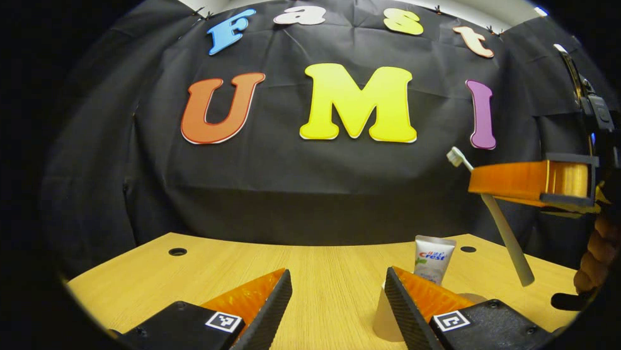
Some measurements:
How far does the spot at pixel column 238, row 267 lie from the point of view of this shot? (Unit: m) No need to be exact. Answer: 0.39
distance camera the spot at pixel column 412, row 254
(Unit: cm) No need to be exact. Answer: 46
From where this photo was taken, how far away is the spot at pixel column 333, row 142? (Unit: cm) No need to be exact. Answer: 56
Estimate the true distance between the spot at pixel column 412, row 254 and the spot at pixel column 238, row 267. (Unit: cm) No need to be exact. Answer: 45
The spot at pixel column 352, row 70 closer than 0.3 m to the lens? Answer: No
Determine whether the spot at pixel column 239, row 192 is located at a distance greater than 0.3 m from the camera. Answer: Yes
